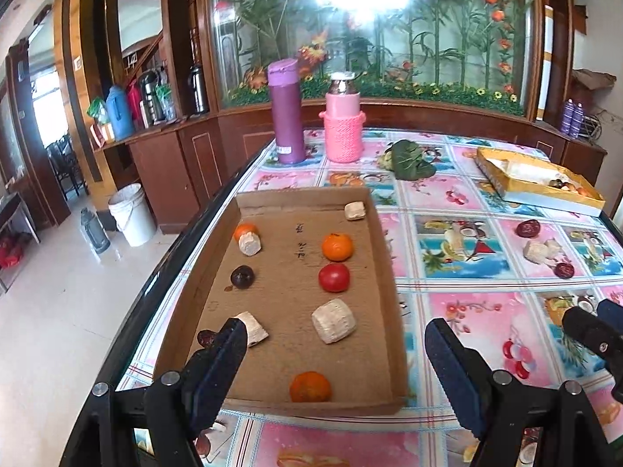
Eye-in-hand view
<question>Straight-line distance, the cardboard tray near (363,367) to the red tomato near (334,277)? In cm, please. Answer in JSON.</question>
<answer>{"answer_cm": 9.4}</answer>
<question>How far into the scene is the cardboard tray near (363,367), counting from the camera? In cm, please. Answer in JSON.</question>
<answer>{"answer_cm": 21.8}</answer>
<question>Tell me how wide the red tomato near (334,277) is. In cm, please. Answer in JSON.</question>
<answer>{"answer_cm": 3.1}</answer>
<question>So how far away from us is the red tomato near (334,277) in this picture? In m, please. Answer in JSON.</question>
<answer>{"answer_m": 0.270}</answer>
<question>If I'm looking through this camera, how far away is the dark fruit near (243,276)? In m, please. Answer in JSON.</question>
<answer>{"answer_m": 0.282}</answer>
